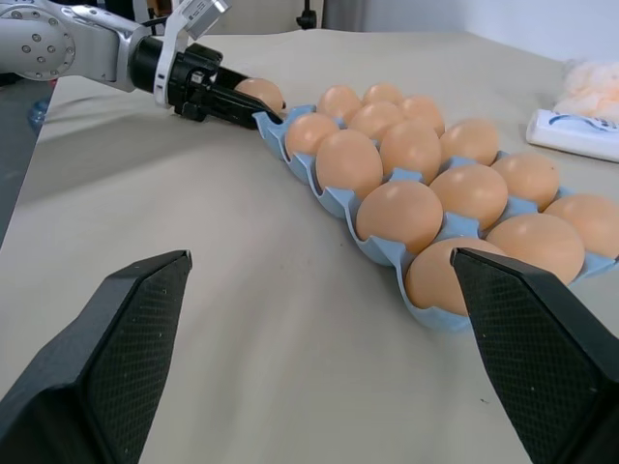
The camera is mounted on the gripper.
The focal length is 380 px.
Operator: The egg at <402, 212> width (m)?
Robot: 0.043
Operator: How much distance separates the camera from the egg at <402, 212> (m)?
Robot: 0.200
